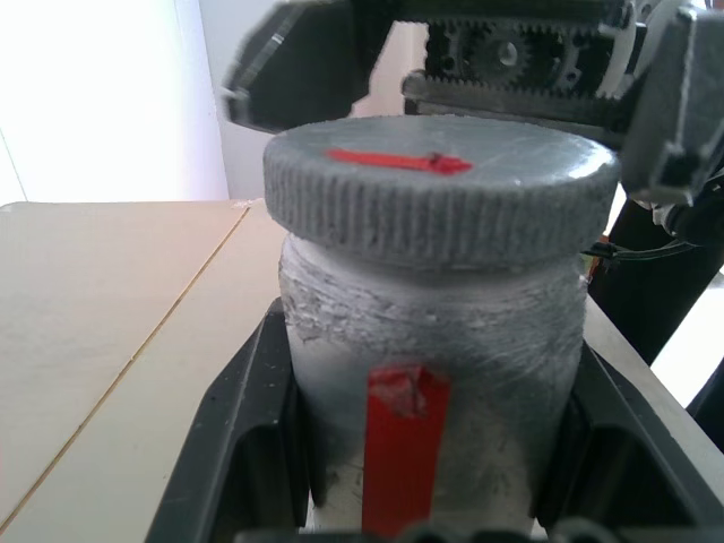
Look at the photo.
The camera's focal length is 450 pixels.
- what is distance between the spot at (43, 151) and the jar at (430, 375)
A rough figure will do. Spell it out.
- ninety-seven centimetres
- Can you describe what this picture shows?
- A grey jar with a ribbed lid and red marks is held between black supports, with an open dark robotic gripper above it and a pale tabletop behind.
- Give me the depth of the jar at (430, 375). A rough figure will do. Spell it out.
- five centimetres
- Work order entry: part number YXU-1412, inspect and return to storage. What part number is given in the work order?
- YXU-1412
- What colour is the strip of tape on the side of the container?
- Red
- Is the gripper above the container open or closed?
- Open
